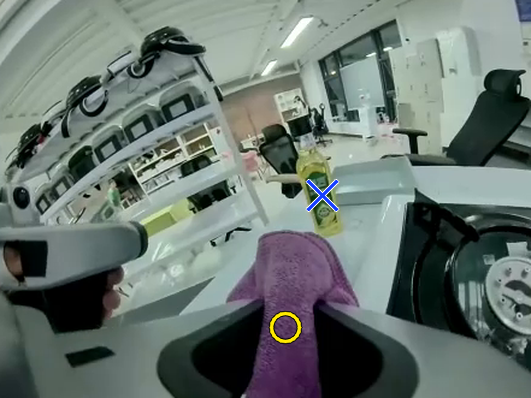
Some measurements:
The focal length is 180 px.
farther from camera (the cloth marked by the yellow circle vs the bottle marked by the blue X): the bottle
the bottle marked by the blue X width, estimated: 4.7 cm
